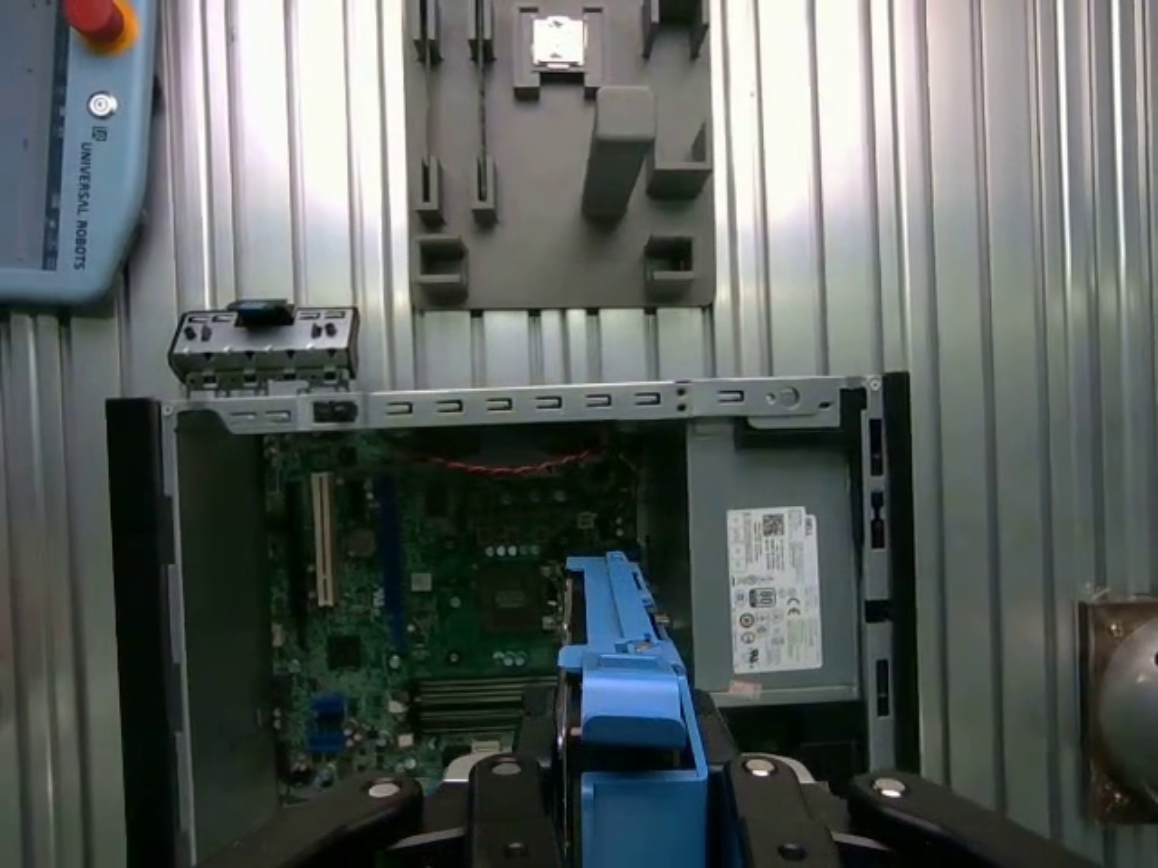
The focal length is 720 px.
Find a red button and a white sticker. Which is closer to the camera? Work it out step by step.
Red button: at (102, 31), depth ≈ 43.3 cm
White sticker: at (773, 568), depth ≈ 33.8 cm
Comparison: 33.8 < 43.3
Closer to the camera: white sticker
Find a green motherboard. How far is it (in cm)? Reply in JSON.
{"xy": [417, 556], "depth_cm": 47.1}
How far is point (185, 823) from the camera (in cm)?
31.9
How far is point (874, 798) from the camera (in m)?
0.103
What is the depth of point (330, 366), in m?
0.359
